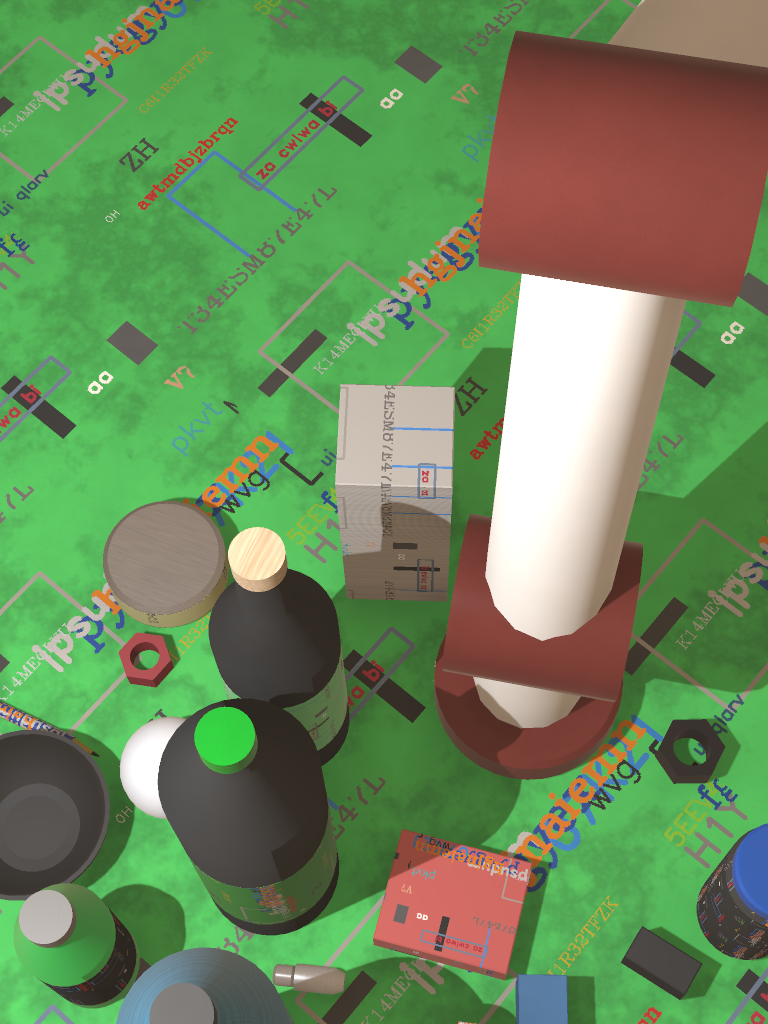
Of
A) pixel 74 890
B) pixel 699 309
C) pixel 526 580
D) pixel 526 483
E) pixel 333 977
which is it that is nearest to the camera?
pixel 526 483

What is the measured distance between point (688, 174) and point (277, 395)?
65.6cm

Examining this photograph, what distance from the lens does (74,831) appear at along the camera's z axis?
1138 mm

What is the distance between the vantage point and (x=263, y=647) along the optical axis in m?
0.961

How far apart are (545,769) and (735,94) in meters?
0.578

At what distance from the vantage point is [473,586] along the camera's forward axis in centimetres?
98.2

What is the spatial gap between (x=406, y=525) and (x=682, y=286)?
427 millimetres

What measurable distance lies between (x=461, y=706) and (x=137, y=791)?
0.717 feet

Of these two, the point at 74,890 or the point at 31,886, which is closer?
the point at 74,890

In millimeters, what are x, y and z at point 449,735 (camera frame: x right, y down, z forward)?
(44, 151, 1155)

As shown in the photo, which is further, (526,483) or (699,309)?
(699,309)

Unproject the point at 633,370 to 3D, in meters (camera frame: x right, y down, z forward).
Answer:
(0.110, -0.062, 0.756)

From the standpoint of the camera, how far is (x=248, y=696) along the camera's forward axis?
1.007 m

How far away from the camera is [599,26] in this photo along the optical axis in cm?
140.2

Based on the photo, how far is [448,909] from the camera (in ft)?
3.582

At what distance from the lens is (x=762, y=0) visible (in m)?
0.764

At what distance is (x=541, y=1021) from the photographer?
1054mm

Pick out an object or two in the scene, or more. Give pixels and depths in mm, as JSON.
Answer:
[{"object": "nut", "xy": [140, 646], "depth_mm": 1183}, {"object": "bottle", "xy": [252, 813], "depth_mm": 881}]
